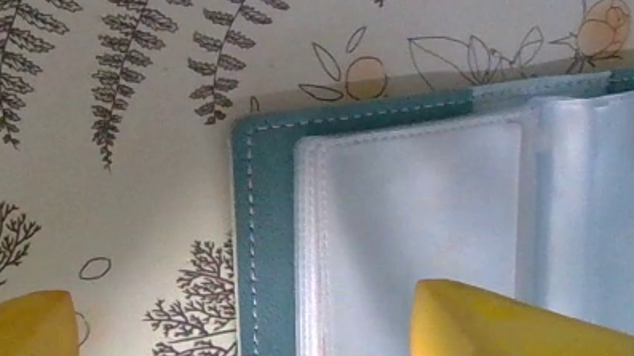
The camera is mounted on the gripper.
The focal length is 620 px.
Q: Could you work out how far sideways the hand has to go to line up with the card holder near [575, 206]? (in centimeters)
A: 8.3 centimeters right
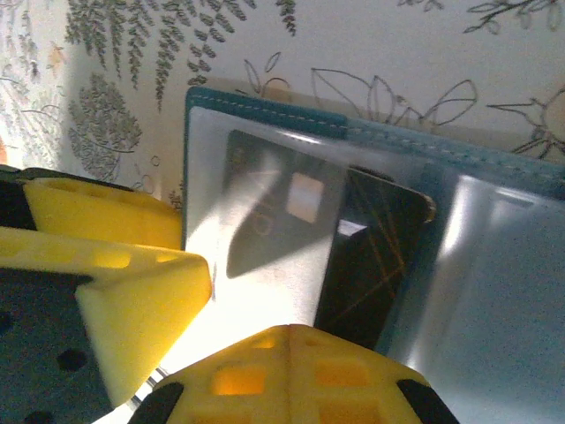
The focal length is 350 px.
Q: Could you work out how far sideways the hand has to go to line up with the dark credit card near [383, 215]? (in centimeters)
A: 2.0 centimeters right
